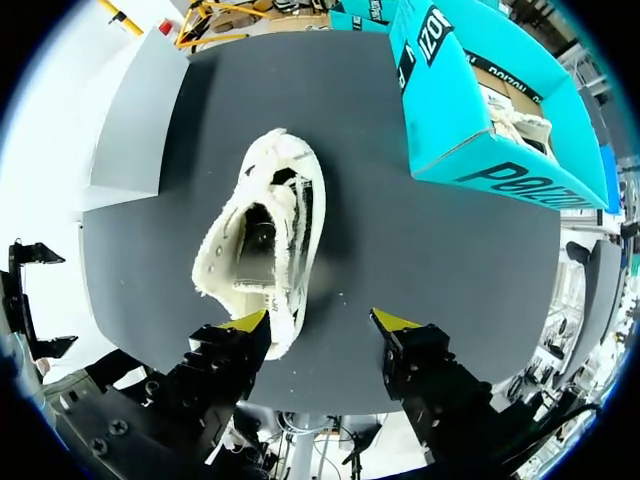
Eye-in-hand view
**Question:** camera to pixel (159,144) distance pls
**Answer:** Roughly 24.8 cm

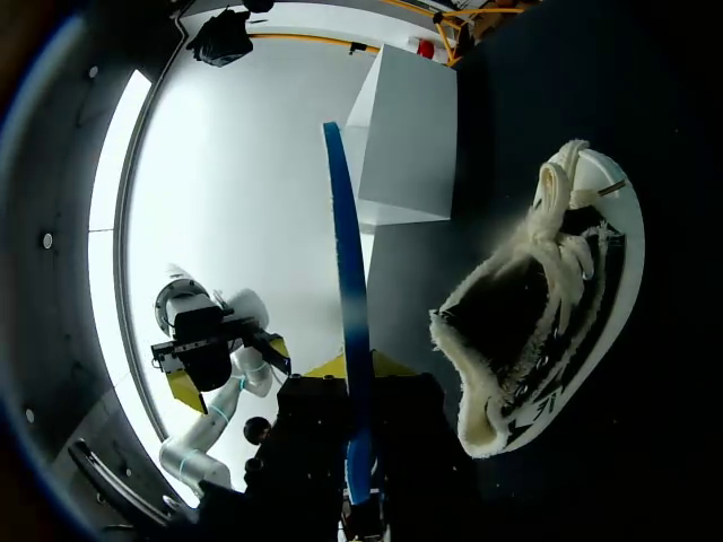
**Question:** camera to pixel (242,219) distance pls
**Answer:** Roughly 140.8 cm

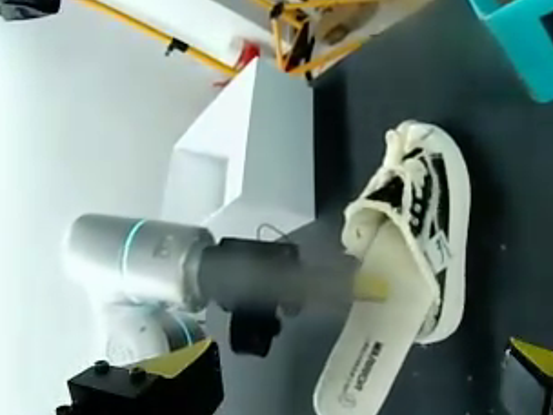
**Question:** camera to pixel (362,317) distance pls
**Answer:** Roughly 35.7 cm

